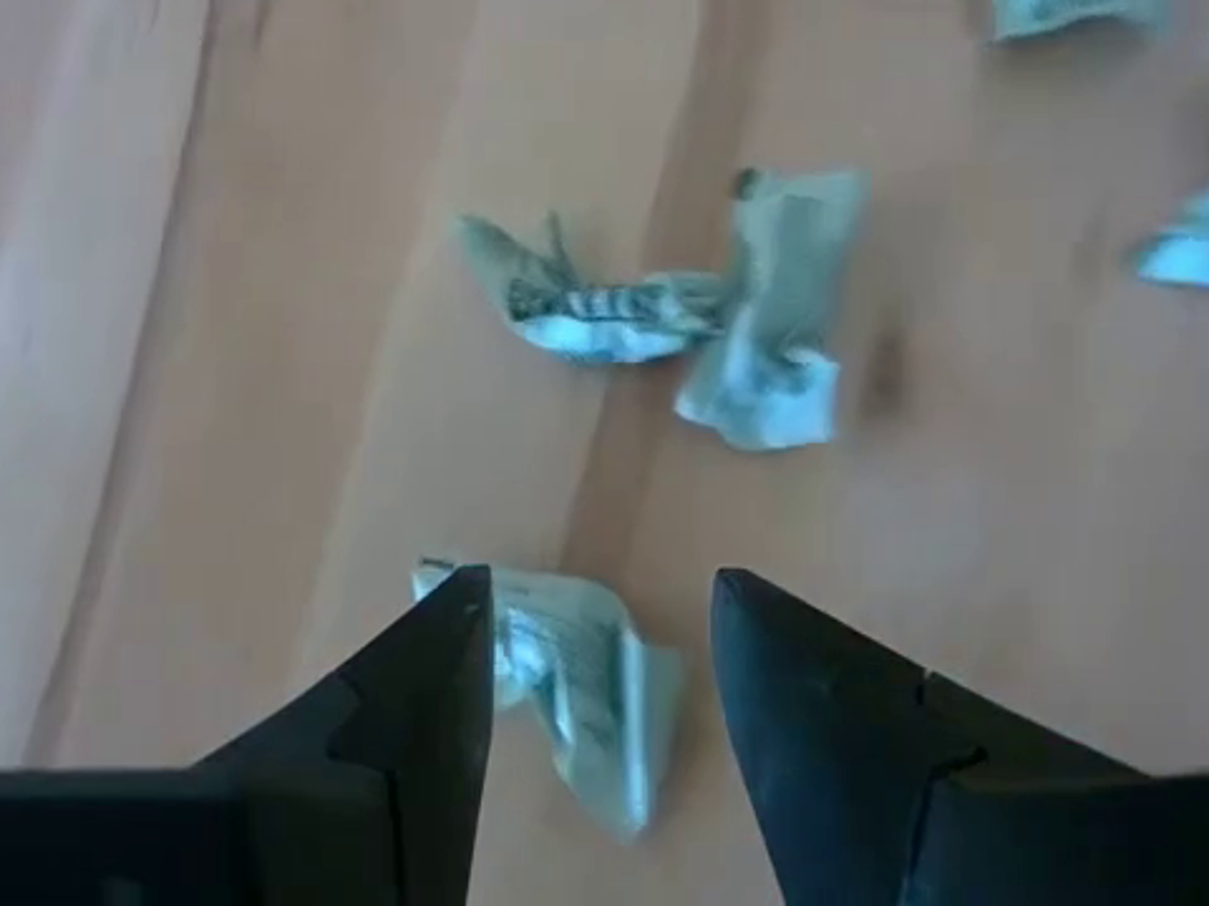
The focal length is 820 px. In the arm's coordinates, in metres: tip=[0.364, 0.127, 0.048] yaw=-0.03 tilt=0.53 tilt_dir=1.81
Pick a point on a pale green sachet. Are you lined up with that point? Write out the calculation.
Pale green sachet: at (600, 323)
Going straight down, the gripper lands at: (621, 600)
Offset right in the image ≈ -0.001 m
Offset up in the image ≈ 0.047 m
Image right, in the arm's axes = (cos(yaw), sin(yaw)) = (cos(-0.03), sin(-0.03)) = (1.000, -0.030)
Image up, in the arm's axes = (-sin(yaw), cos(yaw)) = (0.030, 1.000)
Move = offset right * image right + offset up * image up = -0.001 * (1.000, -0.030) + 0.047 * (0.030, 1.000) = (0.000, 0.047) m
Goal = tip + move = (0.364, 0.127) + (0.000, 0.047) = (0.364, 0.174) m
Distance to move = sqrt(0.000^2 + 0.047^2) = 0.047 m
Lined up (within 0.02 m)? 0.047 >= 0.02, so no
